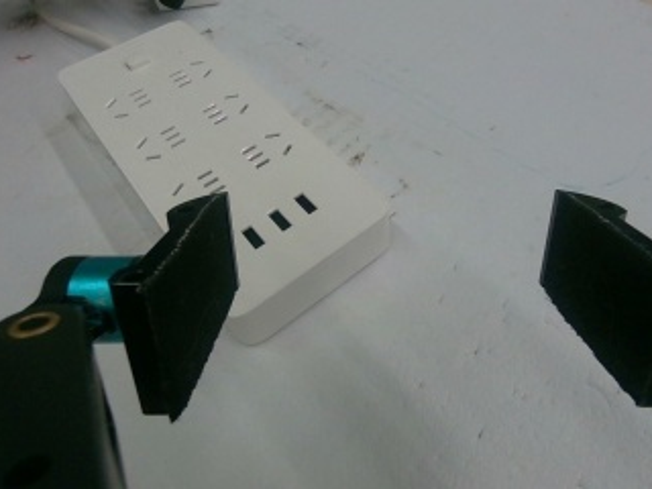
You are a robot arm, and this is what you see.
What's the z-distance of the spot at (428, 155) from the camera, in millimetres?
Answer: It's about 250 millimetres away.
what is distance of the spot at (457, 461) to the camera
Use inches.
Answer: 6.4 inches.
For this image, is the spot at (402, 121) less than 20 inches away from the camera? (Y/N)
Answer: Y
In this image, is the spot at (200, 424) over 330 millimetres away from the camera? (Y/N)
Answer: N
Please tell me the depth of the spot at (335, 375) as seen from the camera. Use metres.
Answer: It's 0.186 metres away.
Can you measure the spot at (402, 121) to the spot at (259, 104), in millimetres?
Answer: It's about 86 millimetres.
